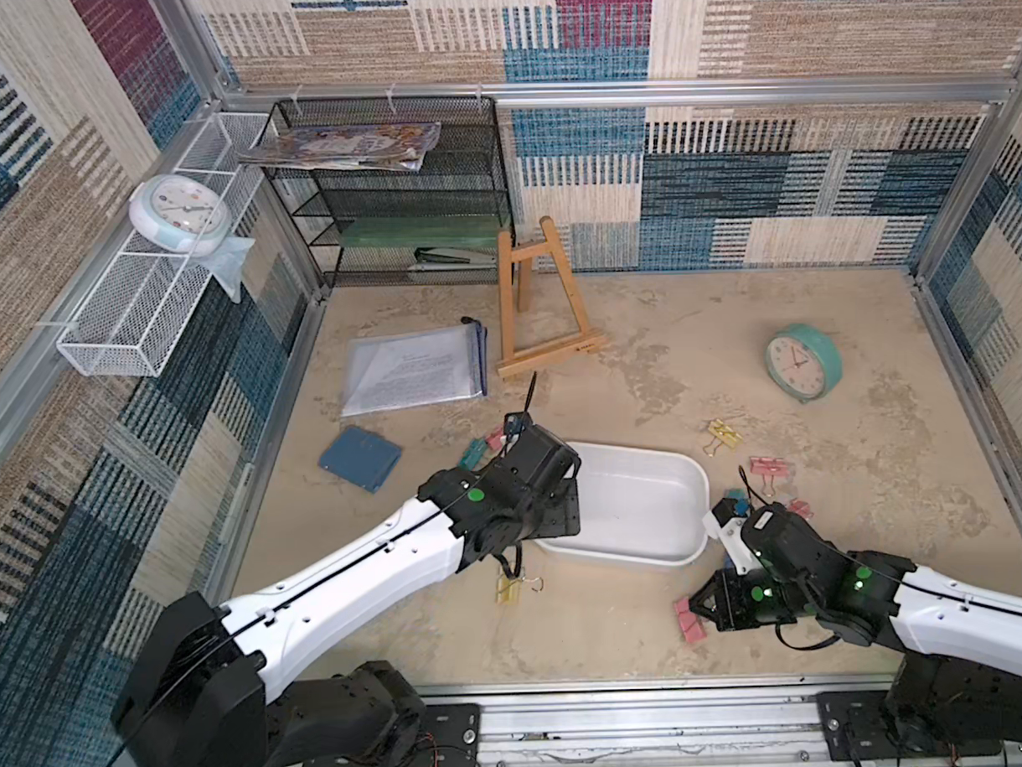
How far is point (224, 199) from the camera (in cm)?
79.8
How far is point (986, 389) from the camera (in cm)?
108.6
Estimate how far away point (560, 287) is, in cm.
120.9
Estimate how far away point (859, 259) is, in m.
1.25
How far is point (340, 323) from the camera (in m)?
1.17
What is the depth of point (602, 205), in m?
1.14
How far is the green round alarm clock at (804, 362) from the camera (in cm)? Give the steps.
Endpoints: (776, 335), (831, 390)
True span ≈ 11.9 cm
Span in pixels = √((831 - 776)² + (390 - 335)²) = 78 px
Focal length ≈ 640 px
Distance from the camera = focal length × true span / span in pixels = 640 × 11.9 / 78 = 97.6 cm
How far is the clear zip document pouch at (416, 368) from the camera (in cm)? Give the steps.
Endpoints: (345, 378), (488, 357)
True span ≈ 24.7 cm
Span in pixels = √((488 - 345)² + (378 - 357)²) = 145 px
Distance from the camera = focal length × true span / span in pixels = 640 × 24.7 / 145 = 109.0 cm
